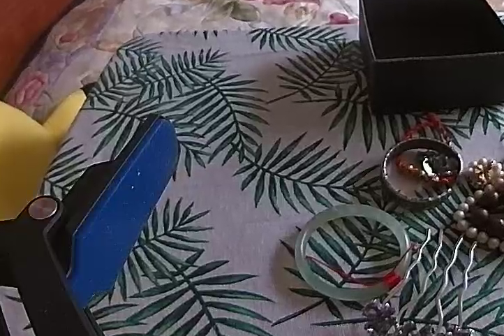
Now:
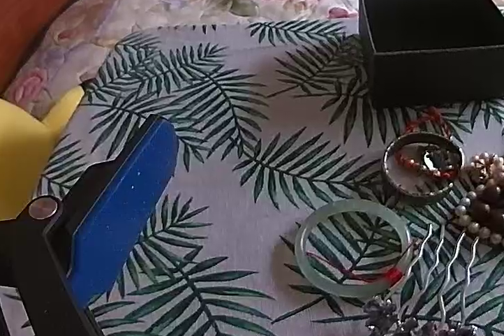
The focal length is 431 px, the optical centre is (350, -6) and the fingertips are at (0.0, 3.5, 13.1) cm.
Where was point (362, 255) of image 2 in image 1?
[361, 259]
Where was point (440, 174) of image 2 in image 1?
[438, 179]
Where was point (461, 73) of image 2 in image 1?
[460, 79]
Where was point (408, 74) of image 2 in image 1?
[408, 80]
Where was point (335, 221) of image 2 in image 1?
[335, 225]
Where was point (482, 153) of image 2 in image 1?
[480, 159]
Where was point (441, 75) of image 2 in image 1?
[440, 81]
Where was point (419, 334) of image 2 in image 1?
out of view
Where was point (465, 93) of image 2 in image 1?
[465, 99]
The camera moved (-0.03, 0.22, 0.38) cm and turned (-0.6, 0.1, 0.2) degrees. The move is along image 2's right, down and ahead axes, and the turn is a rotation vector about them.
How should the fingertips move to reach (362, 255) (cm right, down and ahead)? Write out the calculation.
In image 1: (361, 259)
Lens distortion: too large to triangulate
Depth by eye ≈ 22.8 cm
Right of the camera ≈ 0.7 cm
Down from the camera ≈ 15.9 cm
Offset = (right, down, depth) - fingertips = (0.7, 15.9, 22.8) - (0.0, 3.5, 13.1) = (0.7, 12.4, 9.7) cm
Is that point where the fingertips would close? no
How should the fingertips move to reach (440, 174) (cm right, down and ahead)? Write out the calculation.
In image 1: (438, 179)
Lens distortion: too large to triangulate
Depth by eye ≈ 27.7 cm
Right of the camera ≈ 6.2 cm
Down from the camera ≈ 12.5 cm
Offset = (right, down, depth) - fingertips = (6.2, 12.5, 27.7) - (0.0, 3.5, 13.1) = (6.2, 9.0, 14.6) cm
Is that point where the fingertips would close? no
